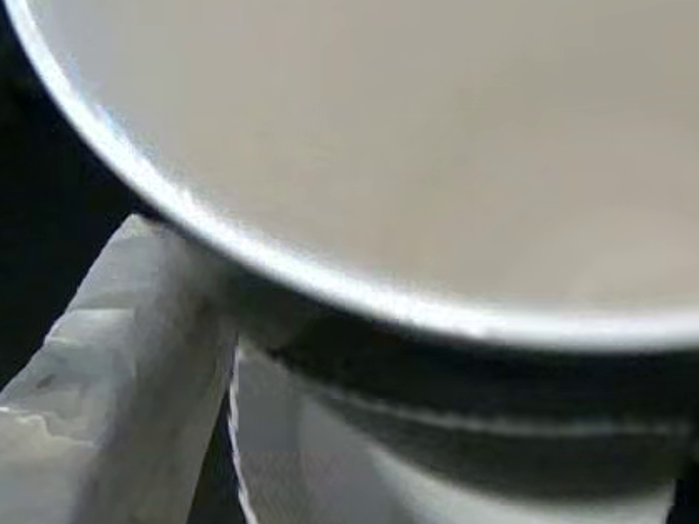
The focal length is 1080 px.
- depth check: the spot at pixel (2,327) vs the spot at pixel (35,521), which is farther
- the spot at pixel (2,327)
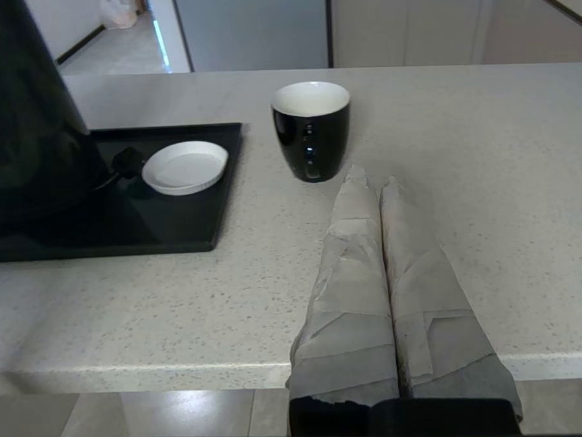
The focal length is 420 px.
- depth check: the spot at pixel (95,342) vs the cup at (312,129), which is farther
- the cup at (312,129)
